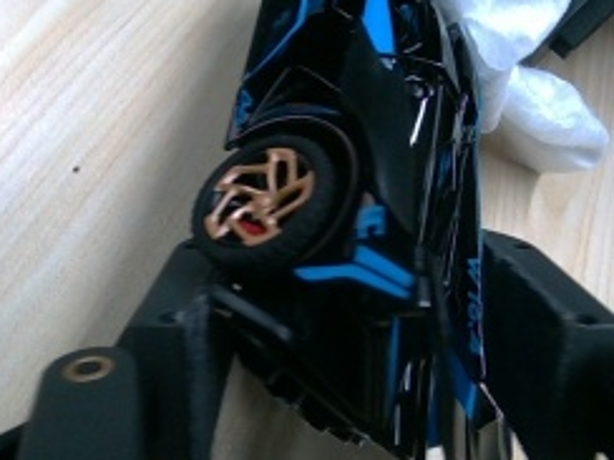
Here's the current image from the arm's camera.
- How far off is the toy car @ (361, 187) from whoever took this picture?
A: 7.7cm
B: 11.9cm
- A
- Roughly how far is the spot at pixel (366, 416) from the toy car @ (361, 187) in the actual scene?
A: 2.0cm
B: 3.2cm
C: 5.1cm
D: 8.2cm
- B
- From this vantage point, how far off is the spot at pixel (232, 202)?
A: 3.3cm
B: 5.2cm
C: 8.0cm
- C
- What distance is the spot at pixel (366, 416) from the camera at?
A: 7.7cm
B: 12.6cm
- A
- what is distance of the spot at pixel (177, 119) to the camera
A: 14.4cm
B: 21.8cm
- A
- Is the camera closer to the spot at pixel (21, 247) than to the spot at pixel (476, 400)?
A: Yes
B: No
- B
